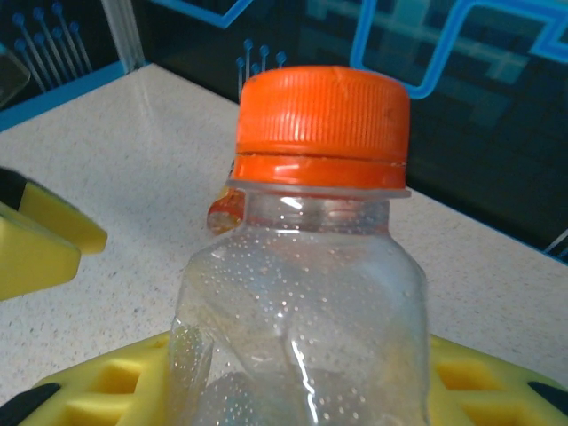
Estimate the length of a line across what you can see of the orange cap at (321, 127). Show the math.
Actual size ≈ 2.3 cm
Edges: (318, 186), (326, 67)
Size in the image = sqrt((326 - 318)^2 + (186 - 67)^2) = 119 px
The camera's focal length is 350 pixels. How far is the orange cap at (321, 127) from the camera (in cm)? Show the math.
Distance = focal length * actual size / size in the image = 350 * 2.3 / 119 = 6.8 cm
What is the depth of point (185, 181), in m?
0.568
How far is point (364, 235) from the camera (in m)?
0.075
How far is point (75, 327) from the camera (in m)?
0.403
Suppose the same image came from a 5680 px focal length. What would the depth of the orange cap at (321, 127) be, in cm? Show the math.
Distance = focal length * actual size / size in the image = 5680 * 2.3 / 119 = 109.8 cm
